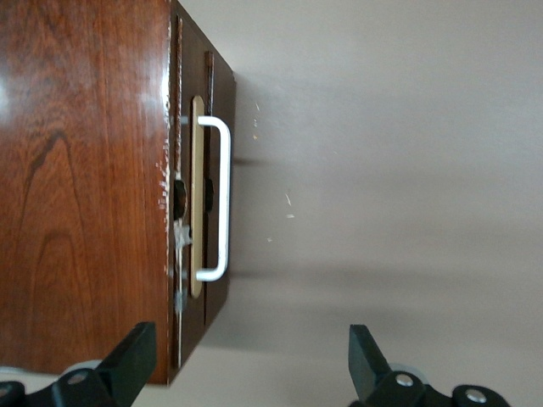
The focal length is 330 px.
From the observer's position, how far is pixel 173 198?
285 mm

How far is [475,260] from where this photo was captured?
1.511 feet

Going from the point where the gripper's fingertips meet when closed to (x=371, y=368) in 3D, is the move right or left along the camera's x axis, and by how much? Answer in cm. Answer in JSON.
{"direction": "right", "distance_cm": 4.4}

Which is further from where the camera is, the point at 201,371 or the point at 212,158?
the point at 201,371

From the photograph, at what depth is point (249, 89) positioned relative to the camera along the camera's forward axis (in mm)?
471

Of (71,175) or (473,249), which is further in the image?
(473,249)

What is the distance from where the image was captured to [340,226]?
0.477 metres

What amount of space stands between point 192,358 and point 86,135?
15.33 inches

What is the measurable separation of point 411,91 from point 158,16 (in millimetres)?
336

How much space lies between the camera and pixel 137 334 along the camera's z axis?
136mm

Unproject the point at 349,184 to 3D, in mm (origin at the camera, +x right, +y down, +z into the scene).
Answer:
(108, -33, 470)

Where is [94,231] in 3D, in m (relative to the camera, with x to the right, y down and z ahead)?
(-0.160, 0.021, 0.291)

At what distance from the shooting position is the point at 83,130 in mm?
282

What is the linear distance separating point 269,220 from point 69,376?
15.25 inches

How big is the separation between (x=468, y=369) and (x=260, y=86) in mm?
510

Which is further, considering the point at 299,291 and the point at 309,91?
the point at 299,291

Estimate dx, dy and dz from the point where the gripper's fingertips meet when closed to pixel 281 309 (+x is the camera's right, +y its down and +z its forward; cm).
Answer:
(2.1, 9.4, 33.6)

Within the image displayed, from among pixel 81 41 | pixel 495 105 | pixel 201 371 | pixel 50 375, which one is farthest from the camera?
pixel 201 371

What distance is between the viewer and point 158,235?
0.284 meters

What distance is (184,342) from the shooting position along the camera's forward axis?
0.315 meters

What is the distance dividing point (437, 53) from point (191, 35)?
33.0cm

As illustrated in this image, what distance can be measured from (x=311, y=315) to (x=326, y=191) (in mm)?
189

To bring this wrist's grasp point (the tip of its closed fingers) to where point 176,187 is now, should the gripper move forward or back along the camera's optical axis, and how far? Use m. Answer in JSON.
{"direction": "forward", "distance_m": 0.125}

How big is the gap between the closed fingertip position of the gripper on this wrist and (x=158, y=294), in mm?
157

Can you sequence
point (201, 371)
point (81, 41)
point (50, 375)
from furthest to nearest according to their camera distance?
point (201, 371) → point (50, 375) → point (81, 41)

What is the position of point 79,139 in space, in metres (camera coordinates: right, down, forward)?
(-0.169, -0.059, 0.283)

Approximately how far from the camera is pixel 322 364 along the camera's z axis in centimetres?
50.2
